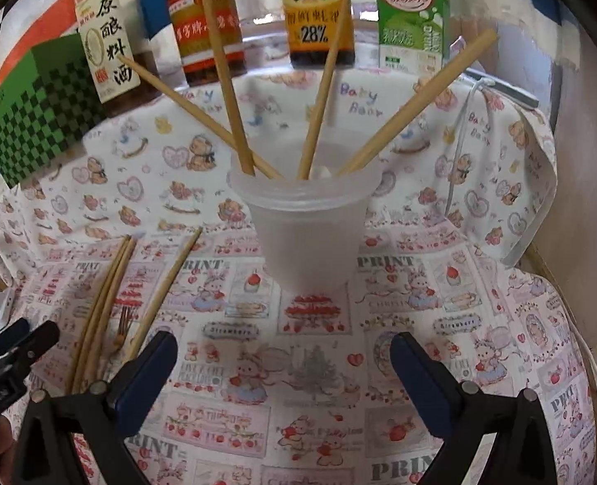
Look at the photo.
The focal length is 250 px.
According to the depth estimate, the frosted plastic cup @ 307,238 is 14.6 cm from the camera.
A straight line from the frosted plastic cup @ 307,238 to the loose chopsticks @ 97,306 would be 22.2 cm long.
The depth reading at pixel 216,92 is 17.1 cm.
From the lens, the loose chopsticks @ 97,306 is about 19.0 cm away.
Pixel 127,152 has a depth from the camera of 19.6 cm.
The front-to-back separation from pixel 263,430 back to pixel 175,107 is 5.5 cm.
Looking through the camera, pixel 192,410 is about 12.7 cm away.
